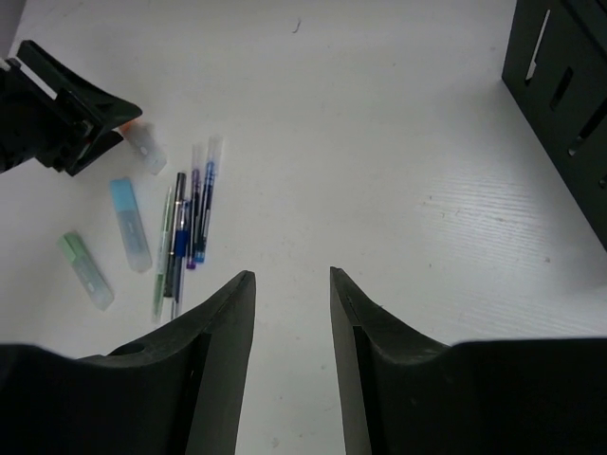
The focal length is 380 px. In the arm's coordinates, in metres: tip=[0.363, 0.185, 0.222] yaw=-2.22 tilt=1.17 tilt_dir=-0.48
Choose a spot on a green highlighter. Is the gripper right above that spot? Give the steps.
Green highlighter: at (70, 244)
Where the gripper would land: (384, 305)
Gap right in the picture ≈ -0.382 m
Gap up in the picture ≈ 0.087 m
Picture right, in the arm's axes = (cos(yaw), sin(yaw)) = (cos(-2.22), sin(-2.22)) = (-0.605, -0.797)
Picture up, in the arm's axes = (-sin(yaw), cos(yaw)) = (0.797, -0.605)
Move = gap right · picture right + gap up · picture up = -0.382 · (-0.605, -0.797) + 0.087 · (0.797, -0.605) = (0.300, 0.252) m
New position = tip + move = (0.363, 0.185) + (0.300, 0.252) = (0.663, 0.437) m
Distance to move = √(0.300² + 0.252²) = 0.392 m
Lined up (within 0.02 m)? 0.392 ≥ 0.02, so no
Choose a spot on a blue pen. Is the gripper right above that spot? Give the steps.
Blue pen: at (215, 141)
Where the gripper would land: (384, 305)
Gap right in the picture ≈ -0.176 m
Gap up in the picture ≈ 0.187 m
Picture right, in the arm's axes = (cos(yaw), sin(yaw)) = (cos(-2.22), sin(-2.22)) = (-0.605, -0.797)
Picture up, in the arm's axes = (-sin(yaw), cos(yaw)) = (0.797, -0.605)
Move = gap right · picture right + gap up · picture up = -0.176 · (-0.605, -0.797) + 0.187 · (0.797, -0.605) = (0.256, 0.027) m
New position = tip + move = (0.363, 0.185) + (0.256, 0.027) = (0.619, 0.212) m
Distance to move = √(0.256² + 0.027²) = 0.257 m
Lined up (within 0.02 m)? 0.257 ≥ 0.02, so no
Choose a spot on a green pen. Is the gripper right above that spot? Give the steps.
Green pen: at (167, 215)
Where the gripper would land: (384, 305)
Gap right in the picture ≈ -0.238 m
Gap up in the picture ≈ 0.108 m
Picture right, in the arm's axes = (cos(yaw), sin(yaw)) = (cos(-2.22), sin(-2.22)) = (-0.605, -0.797)
Picture up, in the arm's axes = (-sin(yaw), cos(yaw)) = (0.797, -0.605)
Move = gap right · picture right + gap up · picture up = -0.238 · (-0.605, -0.797) + 0.108 · (0.797, -0.605) = (0.230, 0.124) m
New position = tip + move = (0.363, 0.185) + (0.230, 0.124) = (0.593, 0.309) m
Distance to move = √(0.230² + 0.124²) = 0.261 m
Lined up (within 0.02 m)? 0.261 ≥ 0.02, so no
